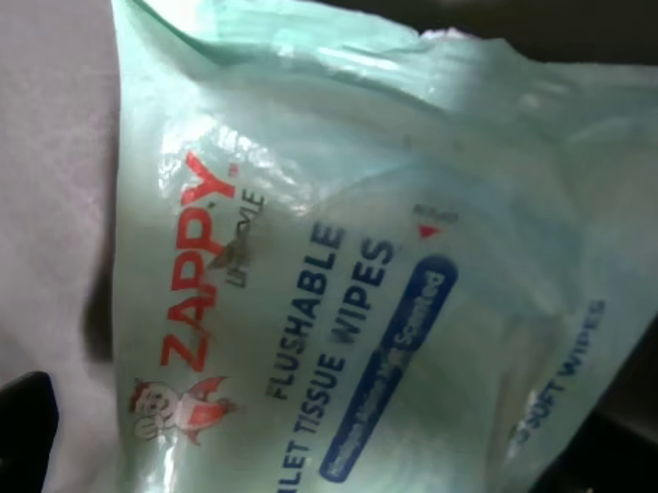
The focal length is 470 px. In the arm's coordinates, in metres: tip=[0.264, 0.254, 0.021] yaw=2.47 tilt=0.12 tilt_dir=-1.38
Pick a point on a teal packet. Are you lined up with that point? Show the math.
Teal packet: at (423, 208)
Where the gripper would land: (274, 383)
Gap right in the picture ≈ 0.024 m
Gap up in the picture ≈ 0.044 m
Picture right, in the arm's axes = (cos(yaw), sin(yaw)) = (cos(2.47), sin(2.47)) = (-0.783, 0.622)
Picture up, in the arm's axes = (-sin(yaw), cos(yaw)) = (-0.622, -0.783)
Move = gap right × picture right + gap up × picture up = 0.024 × (-0.783, 0.622) + 0.044 × (-0.622, -0.783) = (-0.046, -0.020) m
Goal = tip + move = (0.264, 0.254) + (-0.046, -0.020) = (0.218, 0.234) m
Distance to move = √((-0.046)² + (-0.020)²) = 0.050 m
Lined up (within 0.02 m)? 0.050 ≥ 0.02, so no
